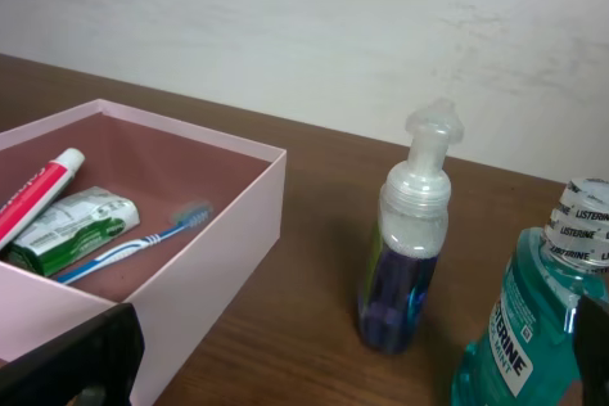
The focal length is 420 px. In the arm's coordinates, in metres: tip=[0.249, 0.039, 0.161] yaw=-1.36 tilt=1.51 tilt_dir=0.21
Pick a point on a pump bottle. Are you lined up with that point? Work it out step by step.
Pump bottle: at (410, 266)
Where the gripper would land if it went straight down: below the picture
Gap right in the picture ~ 0.054 m
Gap up in the picture ~ 0.133 m
Picture right, in the arm's axes = (cos(yaw), sin(yaw)) = (cos(-1.36), sin(-1.36)) = (0.209, -0.978)
Picture up, in the arm's axes = (-sin(yaw), cos(yaw)) = (0.978, 0.209)
Move = gap right * picture right + gap up * picture up = 0.054 * (0.209, -0.978) + 0.133 * (0.978, 0.209) = (0.141, -0.025) m
New position = tip + move = (0.249, 0.039) + (0.141, -0.025) = (0.390, 0.014) m
Distance to move = sqrt(0.141**2 + (-0.025)**2) = 0.143 m
Lined up (within 0.02 m)? 0.143 >= 0.02, so no
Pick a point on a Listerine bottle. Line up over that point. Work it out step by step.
Listerine bottle: at (551, 317)
Where the gripper would land if it went straight down: below the picture
Gap right in the picture ~ 0.098 m
Gap up in the picture ~ 0.062 m
Picture right, in the arm's axes = (cos(yaw), sin(yaw)) = (cos(-1.36), sin(-1.36)) = (0.209, -0.978)
Picture up, in the arm's axes = (-sin(yaw), cos(yaw)) = (0.978, 0.209)
Move = gap right * picture right + gap up * picture up = 0.098 * (0.209, -0.978) + 0.062 * (0.978, 0.209) = (0.081, -0.083) m
New position = tip + move = (0.249, 0.039) + (0.081, -0.083) = (0.330, -0.044) m
Distance to move = sqrt(0.081**2 + (-0.083)**2) = 0.116 m
Lined up before moving (within 0.02 m)? 0.116 >= 0.02, so no
